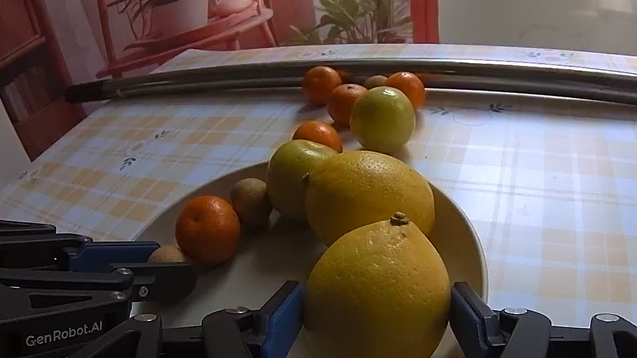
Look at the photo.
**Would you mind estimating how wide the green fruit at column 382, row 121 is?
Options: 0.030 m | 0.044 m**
0.044 m

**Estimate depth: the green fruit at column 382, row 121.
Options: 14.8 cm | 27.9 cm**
27.9 cm

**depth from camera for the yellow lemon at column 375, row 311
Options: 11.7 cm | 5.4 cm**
11.7 cm

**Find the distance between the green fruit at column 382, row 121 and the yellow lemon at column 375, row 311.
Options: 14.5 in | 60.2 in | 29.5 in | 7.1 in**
7.1 in

